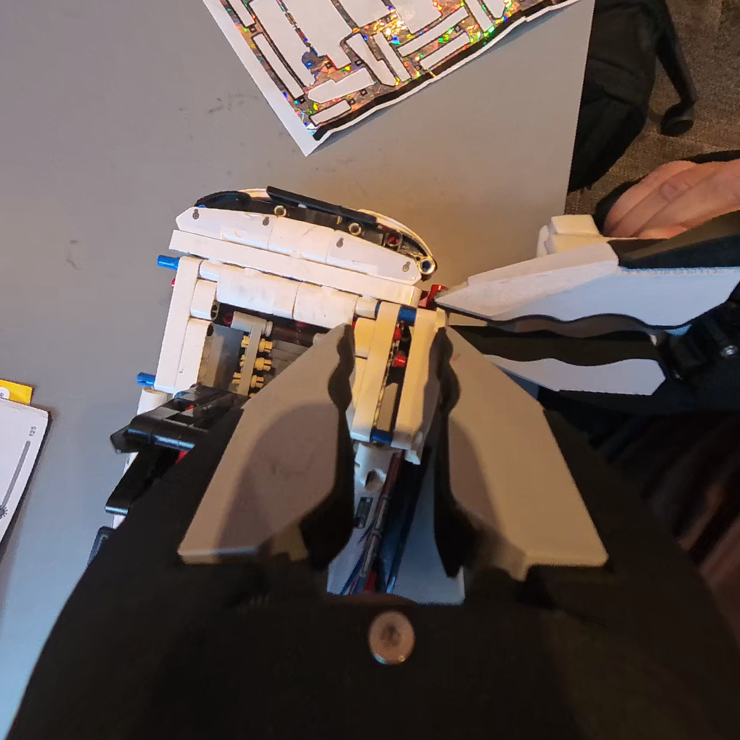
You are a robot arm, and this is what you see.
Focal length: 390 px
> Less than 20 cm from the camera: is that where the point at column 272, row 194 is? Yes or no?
yes
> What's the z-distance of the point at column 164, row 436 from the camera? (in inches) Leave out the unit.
4.7
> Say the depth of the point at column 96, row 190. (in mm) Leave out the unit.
222
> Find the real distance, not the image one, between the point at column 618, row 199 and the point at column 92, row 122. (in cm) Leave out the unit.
28.7
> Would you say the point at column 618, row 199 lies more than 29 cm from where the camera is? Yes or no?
no
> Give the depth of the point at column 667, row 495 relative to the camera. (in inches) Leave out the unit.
8.9
